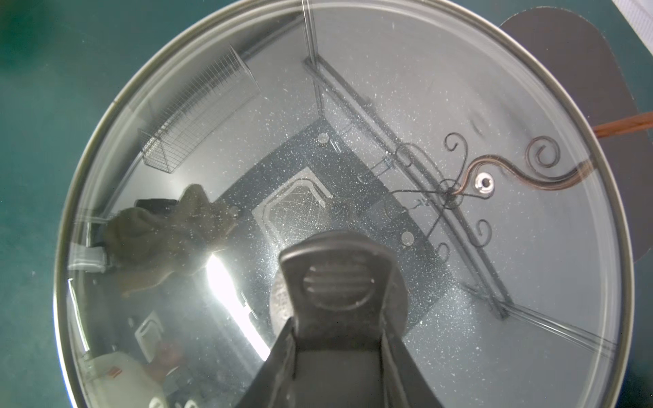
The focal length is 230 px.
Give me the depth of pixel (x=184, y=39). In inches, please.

5 inches

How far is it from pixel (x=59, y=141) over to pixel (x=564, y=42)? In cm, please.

50 centimetres

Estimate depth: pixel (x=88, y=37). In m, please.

0.24 metres

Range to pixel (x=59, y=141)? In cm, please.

23 centimetres

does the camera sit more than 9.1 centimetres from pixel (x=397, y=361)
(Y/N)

N

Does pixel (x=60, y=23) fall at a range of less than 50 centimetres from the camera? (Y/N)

Y

